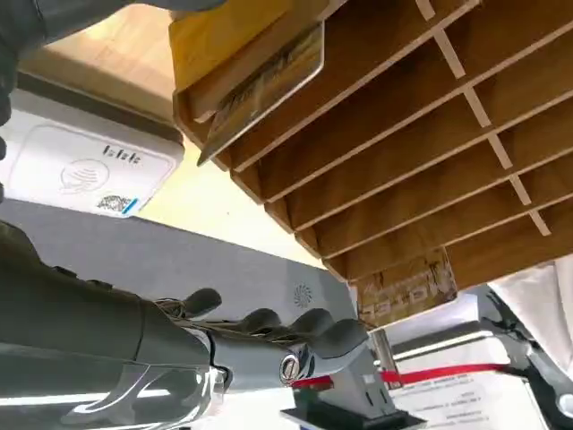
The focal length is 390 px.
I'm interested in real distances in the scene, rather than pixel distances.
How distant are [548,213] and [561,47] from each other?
87 millimetres

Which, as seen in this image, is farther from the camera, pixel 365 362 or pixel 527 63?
pixel 365 362

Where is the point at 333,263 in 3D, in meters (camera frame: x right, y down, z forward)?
(0.027, 0.028, 0.225)

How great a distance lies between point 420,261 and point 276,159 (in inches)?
3.68

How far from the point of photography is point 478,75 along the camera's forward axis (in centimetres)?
14.4

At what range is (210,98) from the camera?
0.160 meters

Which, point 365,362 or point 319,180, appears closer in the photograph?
point 319,180

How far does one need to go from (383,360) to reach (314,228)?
6.113 feet

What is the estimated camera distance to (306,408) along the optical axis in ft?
4.319

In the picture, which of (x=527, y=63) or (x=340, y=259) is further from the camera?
(x=340, y=259)

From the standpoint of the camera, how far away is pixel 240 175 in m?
0.183

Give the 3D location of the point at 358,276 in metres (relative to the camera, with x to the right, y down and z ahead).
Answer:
(0.041, 0.036, 0.226)

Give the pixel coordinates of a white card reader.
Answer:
(86, 165)

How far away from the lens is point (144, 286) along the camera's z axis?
249.6cm

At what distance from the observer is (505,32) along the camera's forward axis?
14.3 centimetres

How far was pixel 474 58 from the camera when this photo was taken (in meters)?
0.147

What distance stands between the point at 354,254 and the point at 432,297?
0.053m

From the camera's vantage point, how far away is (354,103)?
0.574ft
